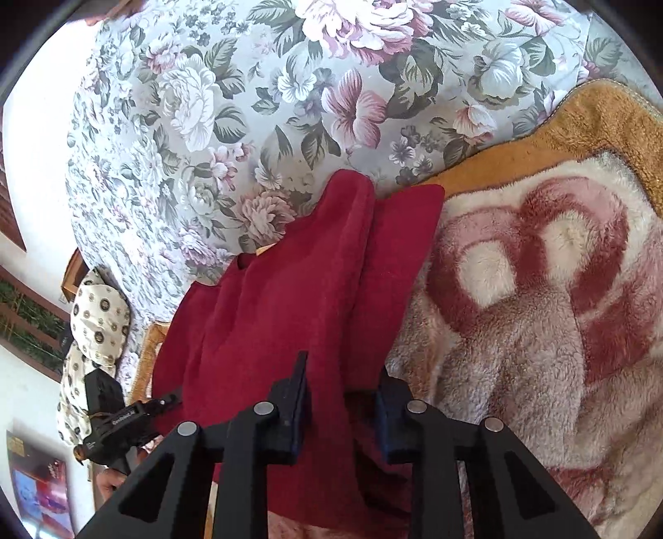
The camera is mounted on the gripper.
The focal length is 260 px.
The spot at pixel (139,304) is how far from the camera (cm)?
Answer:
58.1 cm
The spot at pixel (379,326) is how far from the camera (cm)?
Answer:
11.6 cm
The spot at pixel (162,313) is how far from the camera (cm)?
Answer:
57.1 cm
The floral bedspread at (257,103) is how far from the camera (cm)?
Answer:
19.1 cm
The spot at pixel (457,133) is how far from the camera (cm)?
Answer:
16.0 cm
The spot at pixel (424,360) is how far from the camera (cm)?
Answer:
12.2 cm
